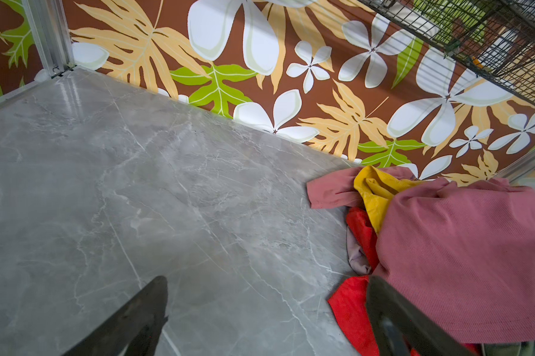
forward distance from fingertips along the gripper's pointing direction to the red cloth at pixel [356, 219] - 8.7 inches
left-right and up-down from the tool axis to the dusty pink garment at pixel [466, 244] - right 10.4 inches, down 4.2 inches
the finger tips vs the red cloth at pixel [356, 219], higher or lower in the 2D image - lower
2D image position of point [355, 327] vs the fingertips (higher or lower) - lower
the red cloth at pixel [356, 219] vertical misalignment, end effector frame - down 5.4 inches
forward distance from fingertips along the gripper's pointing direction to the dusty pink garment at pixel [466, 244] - 5.2 inches
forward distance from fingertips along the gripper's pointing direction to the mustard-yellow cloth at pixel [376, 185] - 11.2 inches
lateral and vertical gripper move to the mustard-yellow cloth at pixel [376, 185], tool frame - right 8.8 inches, down 4.4 inches
